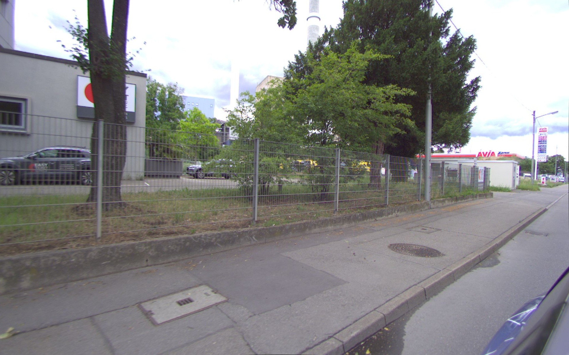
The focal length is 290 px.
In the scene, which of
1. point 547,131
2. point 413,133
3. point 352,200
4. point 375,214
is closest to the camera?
point 375,214

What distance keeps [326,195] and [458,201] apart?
23.2 ft

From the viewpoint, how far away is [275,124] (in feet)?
28.9

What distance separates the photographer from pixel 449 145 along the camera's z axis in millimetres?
20073

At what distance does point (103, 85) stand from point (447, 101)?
1146 centimetres

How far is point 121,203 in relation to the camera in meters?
5.28

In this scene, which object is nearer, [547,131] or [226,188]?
[226,188]

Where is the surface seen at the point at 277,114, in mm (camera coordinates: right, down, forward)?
(-105, -1805, 9211)

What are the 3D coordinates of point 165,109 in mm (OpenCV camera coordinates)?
(-22471, -12284, 57546)

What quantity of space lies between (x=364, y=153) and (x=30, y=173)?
1258 centimetres

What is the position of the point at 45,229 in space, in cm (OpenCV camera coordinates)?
(-306, 69, 382)

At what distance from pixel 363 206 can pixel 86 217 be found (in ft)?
21.6

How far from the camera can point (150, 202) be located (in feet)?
19.9

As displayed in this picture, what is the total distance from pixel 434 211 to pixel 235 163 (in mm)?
6905

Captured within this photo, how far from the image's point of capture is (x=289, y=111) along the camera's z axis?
29.5ft

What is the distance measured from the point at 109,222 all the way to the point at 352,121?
6450mm

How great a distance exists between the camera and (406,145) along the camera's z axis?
789 inches

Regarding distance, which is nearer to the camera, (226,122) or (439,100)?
(226,122)

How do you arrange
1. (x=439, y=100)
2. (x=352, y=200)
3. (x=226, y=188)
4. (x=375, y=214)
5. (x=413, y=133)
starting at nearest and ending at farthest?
(x=375, y=214) < (x=352, y=200) < (x=226, y=188) < (x=439, y=100) < (x=413, y=133)

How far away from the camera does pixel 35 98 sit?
13.4 metres

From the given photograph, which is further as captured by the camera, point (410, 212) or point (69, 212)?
point (410, 212)

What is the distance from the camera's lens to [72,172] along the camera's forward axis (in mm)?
3558

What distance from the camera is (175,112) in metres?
60.3
